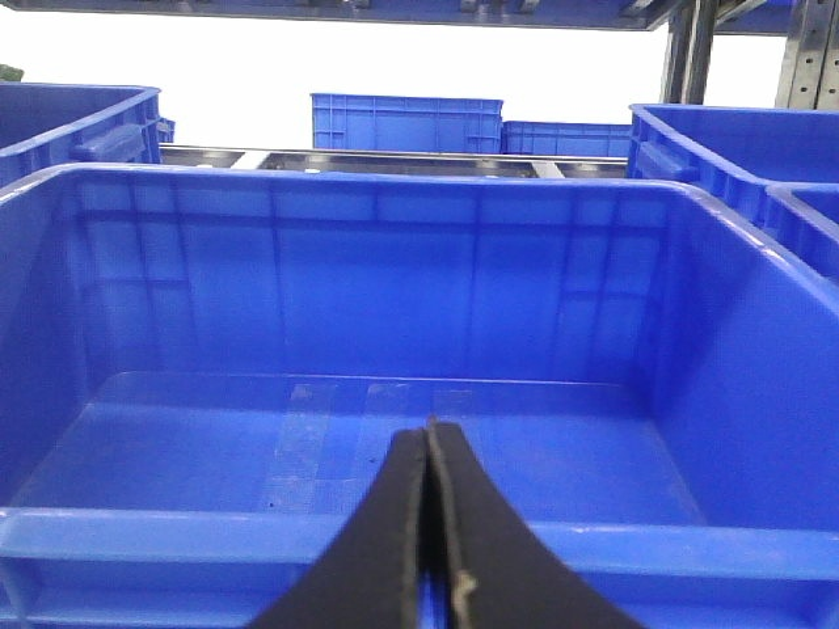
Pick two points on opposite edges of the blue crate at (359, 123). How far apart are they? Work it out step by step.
True size: about 42.8 cm
Edge pixels: (314, 120), (500, 127)
Apparent size = sqrt((500 - 314)^2 + (127 - 120)^2) = 186 px
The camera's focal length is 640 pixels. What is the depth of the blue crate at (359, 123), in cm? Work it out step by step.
Distance from the camera = focal length * true size / apparent size = 640 * 42.8 / 186 = 147.3 cm
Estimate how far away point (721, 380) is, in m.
0.37
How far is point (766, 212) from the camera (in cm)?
43.8
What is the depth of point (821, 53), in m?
1.12
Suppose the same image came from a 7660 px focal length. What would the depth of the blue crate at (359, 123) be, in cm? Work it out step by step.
Distance from the camera = focal length * true size / apparent size = 7660 * 42.8 / 186 = 1762.6 cm
